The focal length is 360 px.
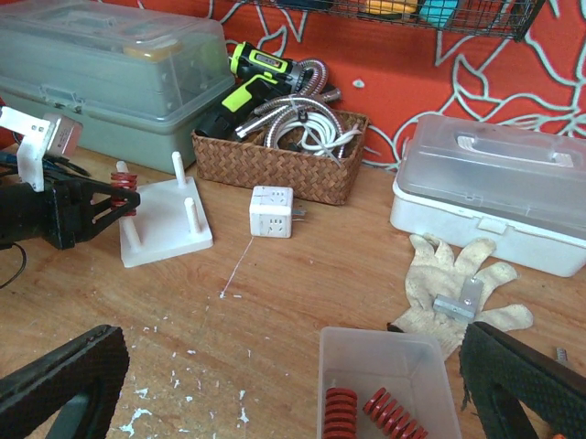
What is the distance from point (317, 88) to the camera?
57.4 centimetres

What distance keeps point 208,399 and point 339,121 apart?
1.371 ft

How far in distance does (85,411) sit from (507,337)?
9.8 centimetres

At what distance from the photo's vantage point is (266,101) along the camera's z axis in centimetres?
60.2

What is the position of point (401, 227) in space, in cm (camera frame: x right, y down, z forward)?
(16.5, 1.4, 52.7)

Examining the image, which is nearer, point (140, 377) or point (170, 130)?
point (140, 377)

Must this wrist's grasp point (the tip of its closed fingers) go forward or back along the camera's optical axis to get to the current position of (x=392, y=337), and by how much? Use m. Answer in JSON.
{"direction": "forward", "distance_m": 0.229}

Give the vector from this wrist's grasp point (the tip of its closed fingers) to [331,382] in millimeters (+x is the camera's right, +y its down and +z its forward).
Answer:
(42, 136, 266)

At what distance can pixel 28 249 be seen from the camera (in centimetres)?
48.7

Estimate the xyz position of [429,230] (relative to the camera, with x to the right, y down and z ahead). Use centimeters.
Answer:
(20.0, 1.8, 50.7)

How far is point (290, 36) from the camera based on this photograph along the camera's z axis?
24.61 inches

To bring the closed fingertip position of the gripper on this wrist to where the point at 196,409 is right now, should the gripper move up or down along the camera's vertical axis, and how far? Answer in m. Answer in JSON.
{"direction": "down", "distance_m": 0.152}

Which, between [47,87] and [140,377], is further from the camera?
[47,87]

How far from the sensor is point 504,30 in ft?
1.262

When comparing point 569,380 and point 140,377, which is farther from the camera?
point 140,377

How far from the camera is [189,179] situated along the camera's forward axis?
593 millimetres

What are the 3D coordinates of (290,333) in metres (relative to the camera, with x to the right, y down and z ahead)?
(0.001, 0.132, 0.404)

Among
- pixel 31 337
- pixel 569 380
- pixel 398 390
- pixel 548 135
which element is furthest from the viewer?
pixel 548 135

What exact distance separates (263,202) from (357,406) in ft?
0.886

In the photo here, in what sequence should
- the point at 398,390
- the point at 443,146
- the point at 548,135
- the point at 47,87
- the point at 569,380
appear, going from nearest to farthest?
the point at 569,380, the point at 398,390, the point at 443,146, the point at 548,135, the point at 47,87

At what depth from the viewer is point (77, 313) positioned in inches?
16.31

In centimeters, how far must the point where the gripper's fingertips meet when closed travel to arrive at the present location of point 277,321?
33.2

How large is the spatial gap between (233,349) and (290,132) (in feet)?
1.171

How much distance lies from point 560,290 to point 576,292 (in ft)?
0.062

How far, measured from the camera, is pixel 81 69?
547 millimetres

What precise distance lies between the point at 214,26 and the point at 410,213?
0.440 metres

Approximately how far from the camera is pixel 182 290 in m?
0.443
